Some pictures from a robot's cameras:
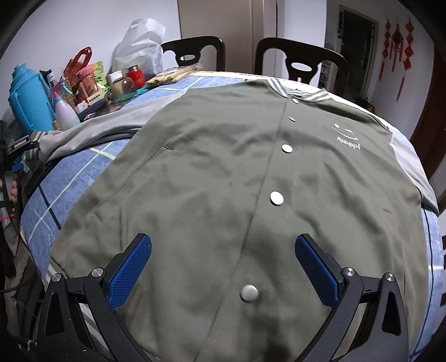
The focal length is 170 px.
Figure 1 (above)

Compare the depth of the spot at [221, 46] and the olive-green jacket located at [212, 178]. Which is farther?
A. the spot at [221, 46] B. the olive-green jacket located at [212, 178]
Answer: A.
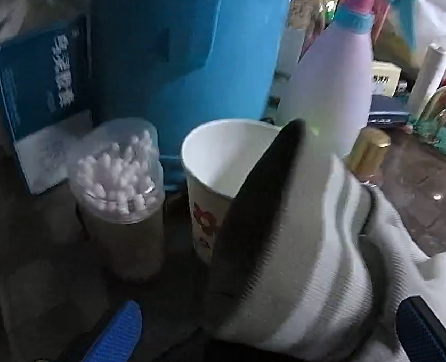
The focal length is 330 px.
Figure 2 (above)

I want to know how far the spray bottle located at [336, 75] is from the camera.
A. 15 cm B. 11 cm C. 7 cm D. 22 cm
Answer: D.
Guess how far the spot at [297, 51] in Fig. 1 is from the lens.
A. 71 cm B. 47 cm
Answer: B.
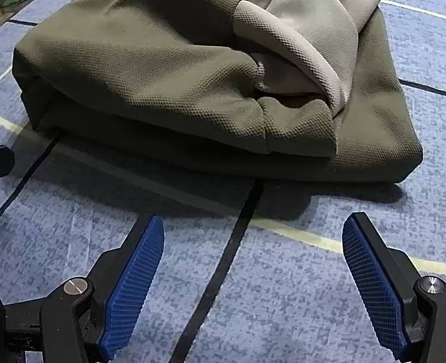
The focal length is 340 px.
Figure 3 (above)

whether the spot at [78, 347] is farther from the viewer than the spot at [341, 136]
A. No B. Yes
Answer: A.
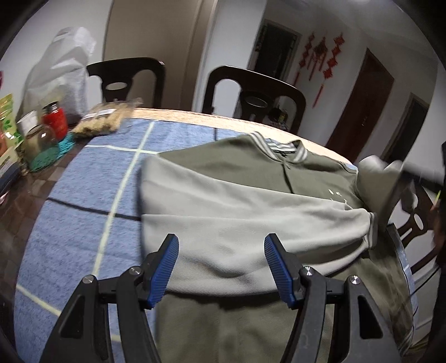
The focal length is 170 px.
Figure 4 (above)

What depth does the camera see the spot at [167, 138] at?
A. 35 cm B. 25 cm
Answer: A.
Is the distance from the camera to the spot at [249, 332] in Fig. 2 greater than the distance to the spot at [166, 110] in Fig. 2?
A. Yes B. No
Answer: B.
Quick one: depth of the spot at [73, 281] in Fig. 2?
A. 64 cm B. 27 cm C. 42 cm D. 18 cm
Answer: D.
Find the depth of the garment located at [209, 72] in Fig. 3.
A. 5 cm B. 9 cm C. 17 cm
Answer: C.
